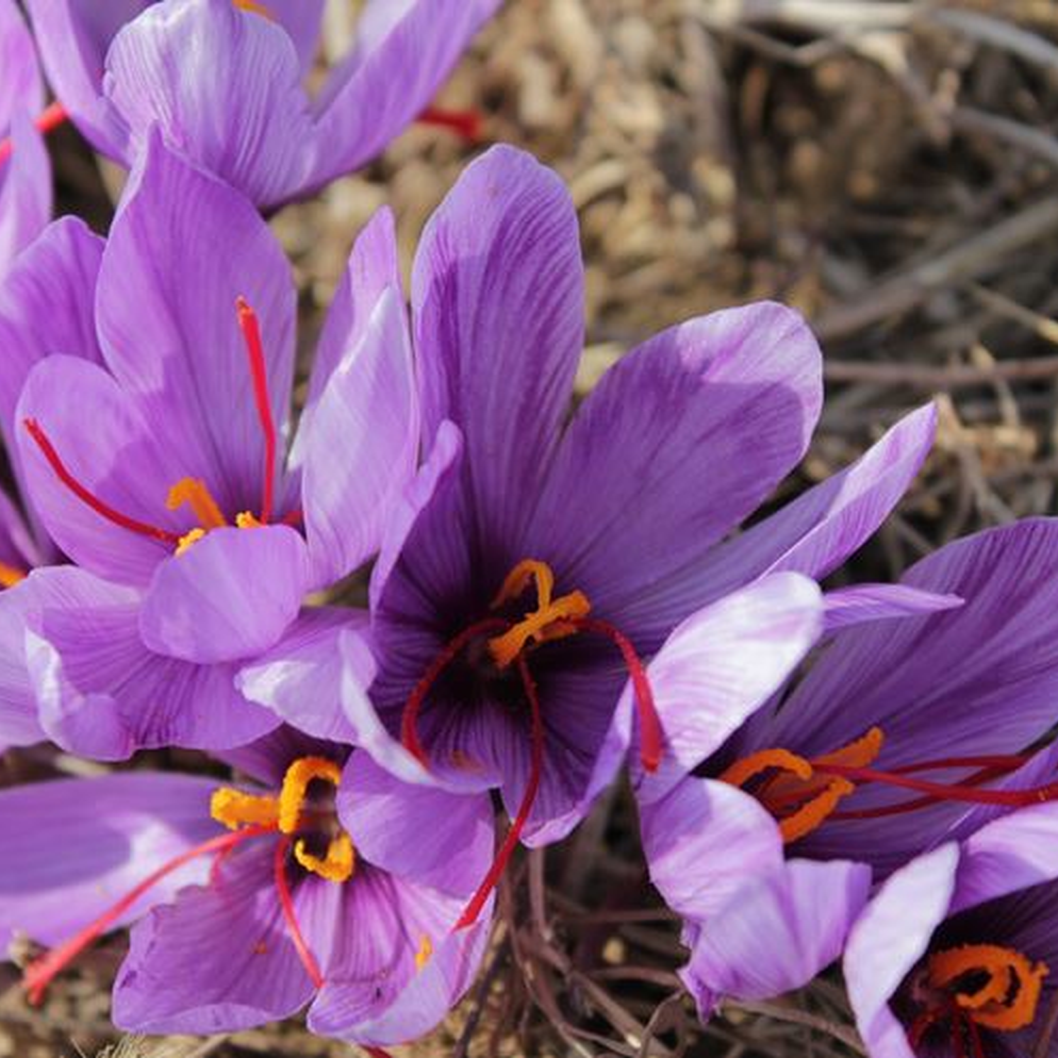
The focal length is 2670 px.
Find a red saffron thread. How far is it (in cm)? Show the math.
Pixel: (118, 910)
Edges: (22, 984), (269, 827)
Size in the image = √((269 − 22)² + (984 − 827)²) = 293 px
Real size ≈ 2.5 cm
Distance = focal length × real size / size in the image = 2670 × 2.5 / 293 = 22.8 cm
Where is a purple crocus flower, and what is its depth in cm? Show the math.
Pixel: (577, 511)
Edges: (514, 837), (565, 192)
Size in the image = √((565 − 514)² + (837 − 192)²) = 647 px
Real size ≈ 5.3 cm
Distance = focal length × real size / size in the image = 2670 × 5.3 / 647 = 21.9 cm
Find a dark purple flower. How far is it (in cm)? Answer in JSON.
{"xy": [199, 888], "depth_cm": 22.5}
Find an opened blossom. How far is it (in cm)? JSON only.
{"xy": [873, 746], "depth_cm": 21.0}
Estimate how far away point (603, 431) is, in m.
0.222
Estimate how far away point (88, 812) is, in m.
0.236
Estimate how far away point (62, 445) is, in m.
0.214
